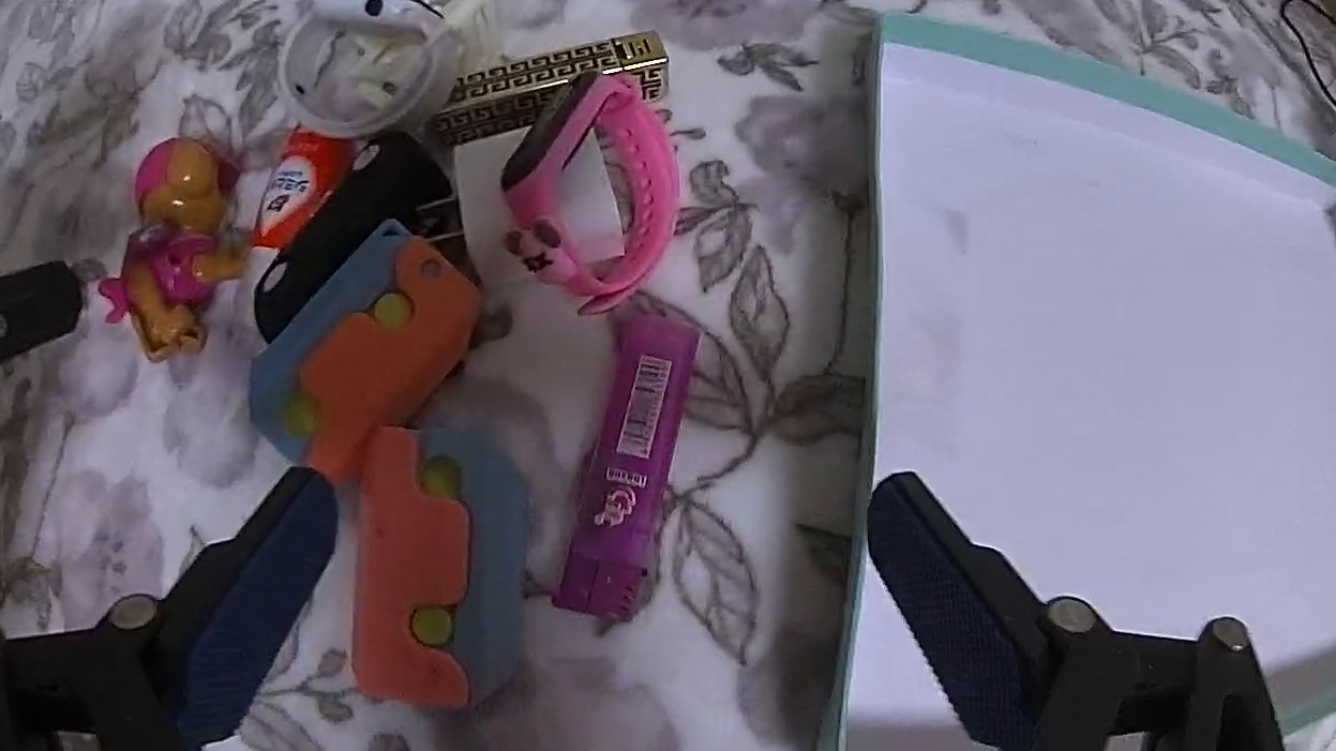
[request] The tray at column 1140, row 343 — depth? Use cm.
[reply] 16.2cm.
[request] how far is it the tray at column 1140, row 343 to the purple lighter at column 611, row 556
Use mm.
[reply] 182mm.
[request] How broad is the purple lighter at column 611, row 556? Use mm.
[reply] 20mm.
